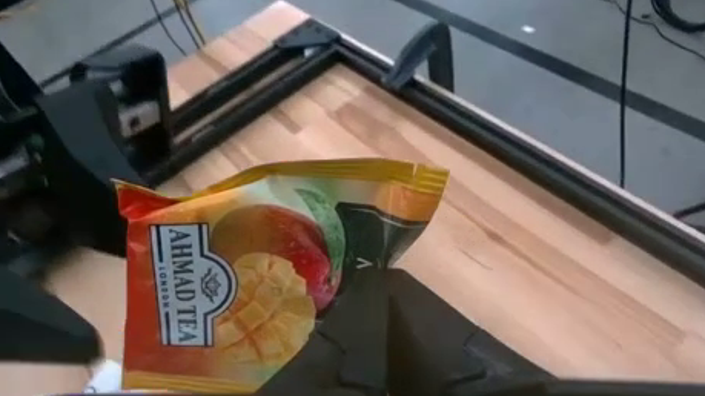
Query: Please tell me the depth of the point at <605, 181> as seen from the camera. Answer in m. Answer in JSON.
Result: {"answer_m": 0.41}
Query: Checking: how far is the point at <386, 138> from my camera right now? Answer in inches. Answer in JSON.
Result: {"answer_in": 20}
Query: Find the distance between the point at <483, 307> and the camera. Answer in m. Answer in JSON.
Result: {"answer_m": 0.38}
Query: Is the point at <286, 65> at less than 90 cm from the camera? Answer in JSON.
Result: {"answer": true}
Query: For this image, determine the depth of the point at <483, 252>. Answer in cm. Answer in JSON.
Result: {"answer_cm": 41}
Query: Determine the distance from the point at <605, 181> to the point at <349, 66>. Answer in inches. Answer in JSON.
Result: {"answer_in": 12}
